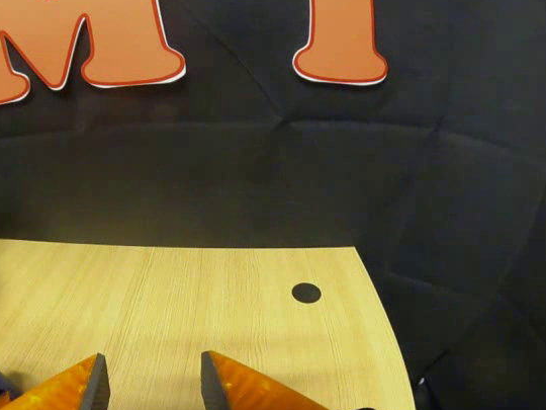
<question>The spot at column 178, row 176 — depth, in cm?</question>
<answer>around 51.7 centimetres</answer>
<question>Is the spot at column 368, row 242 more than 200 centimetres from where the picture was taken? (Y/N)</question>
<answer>N</answer>
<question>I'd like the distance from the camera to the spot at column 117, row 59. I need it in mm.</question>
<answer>around 374 millimetres</answer>
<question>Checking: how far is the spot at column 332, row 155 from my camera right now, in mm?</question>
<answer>around 533 millimetres</answer>
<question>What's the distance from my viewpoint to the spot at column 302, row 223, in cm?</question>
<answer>around 62.2 centimetres</answer>
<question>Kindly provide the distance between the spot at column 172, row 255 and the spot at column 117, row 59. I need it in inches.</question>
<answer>around 16.6 inches</answer>
